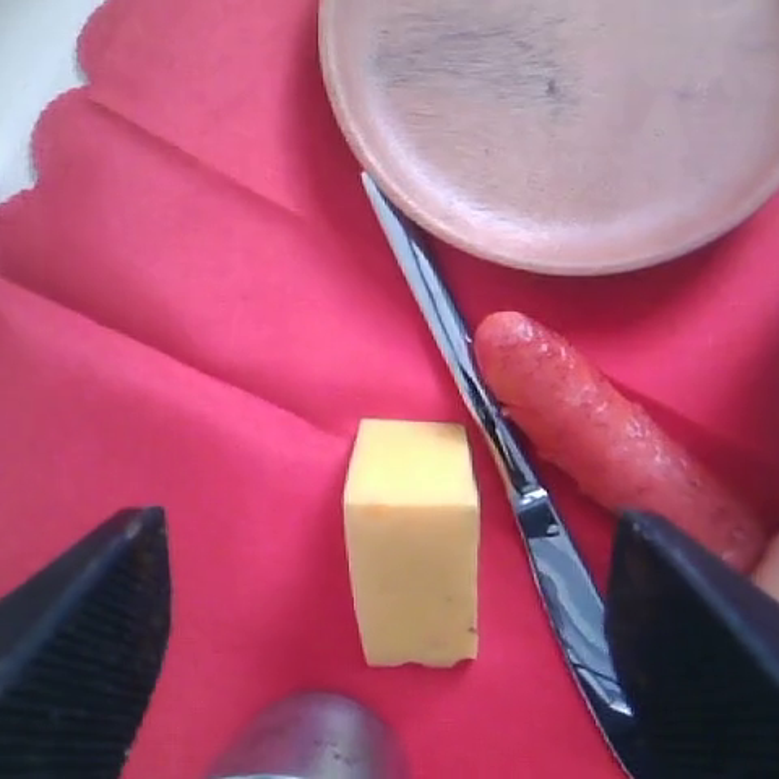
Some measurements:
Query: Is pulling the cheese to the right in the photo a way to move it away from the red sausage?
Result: No.
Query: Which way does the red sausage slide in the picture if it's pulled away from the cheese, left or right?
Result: Right.
